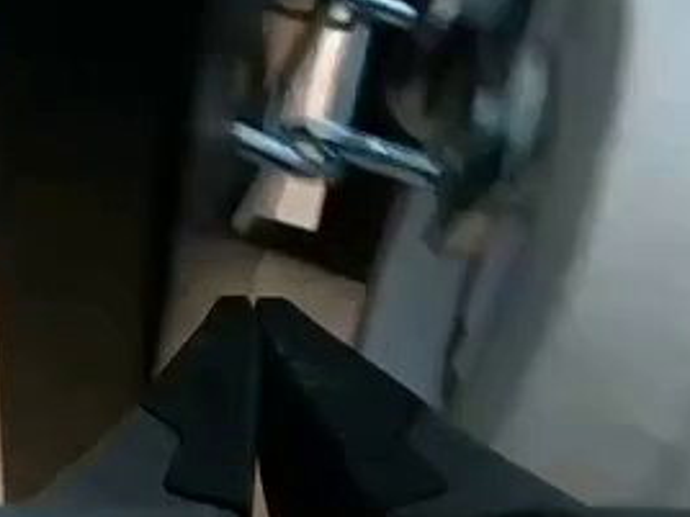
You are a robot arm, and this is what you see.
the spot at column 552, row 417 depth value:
10 cm.
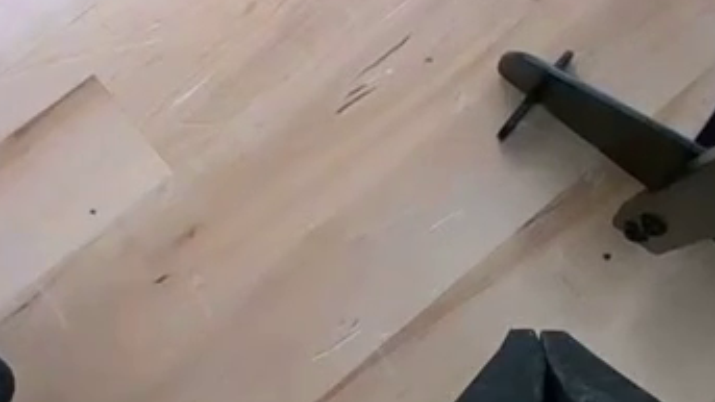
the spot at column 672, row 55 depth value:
23 cm.
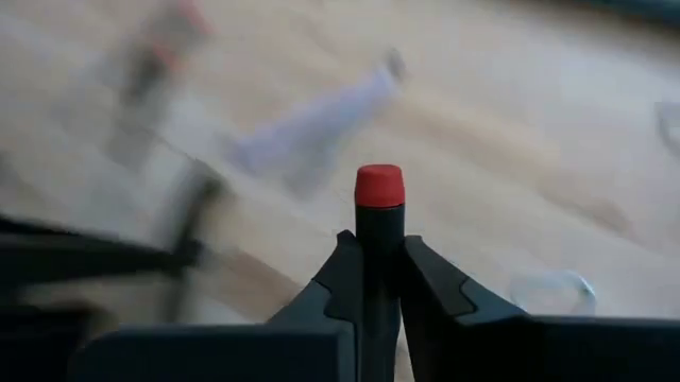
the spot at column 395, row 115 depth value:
26 cm.
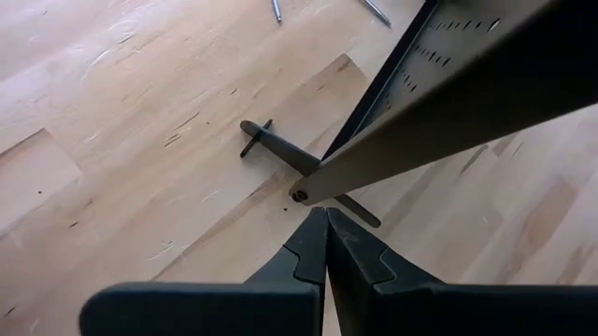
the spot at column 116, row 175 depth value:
22 cm.
